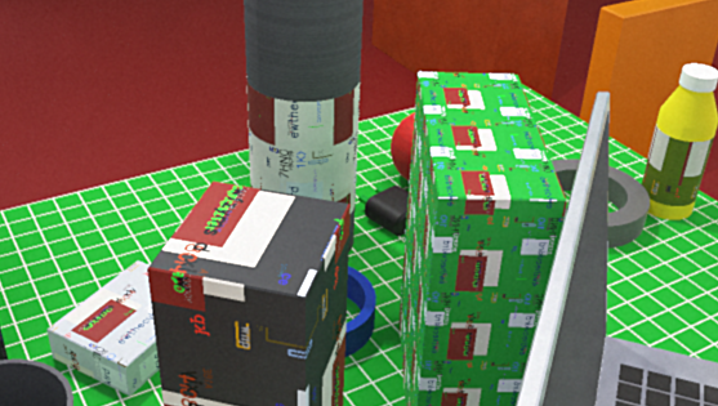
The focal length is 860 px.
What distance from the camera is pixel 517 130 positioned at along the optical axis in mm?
492

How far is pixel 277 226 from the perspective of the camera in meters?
0.392

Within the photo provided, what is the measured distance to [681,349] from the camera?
0.651 meters

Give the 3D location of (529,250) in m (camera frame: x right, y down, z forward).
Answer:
(0.089, 0.025, 0.450)

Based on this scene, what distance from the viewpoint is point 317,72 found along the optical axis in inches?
24.40

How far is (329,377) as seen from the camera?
42.9cm

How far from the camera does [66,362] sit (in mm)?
613

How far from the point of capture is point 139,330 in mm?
606

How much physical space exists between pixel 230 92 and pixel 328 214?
8.233ft

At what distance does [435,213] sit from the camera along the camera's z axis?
1.456 ft

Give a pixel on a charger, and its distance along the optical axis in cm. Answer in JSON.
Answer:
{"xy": [388, 208], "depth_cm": 75.6}

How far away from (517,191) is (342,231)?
9.7cm

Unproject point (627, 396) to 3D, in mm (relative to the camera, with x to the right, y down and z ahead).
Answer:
(183, 132, 591)

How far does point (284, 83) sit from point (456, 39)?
2196mm
